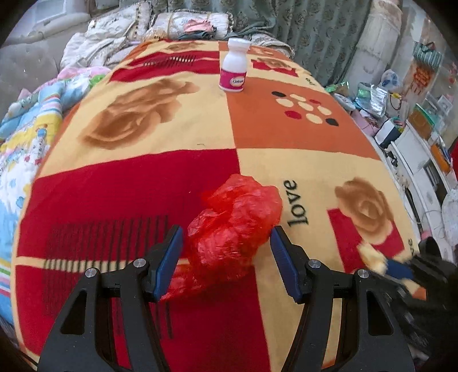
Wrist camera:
Wider than 0.03 metres? I mean the crumpled red plastic bag. Reply YES or NO.
YES

Please report the distance between the lens and the patterned blanket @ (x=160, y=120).
~0.232 metres

Need to know the nearer one: the crumpled red plastic bag or the pink label.
the crumpled red plastic bag

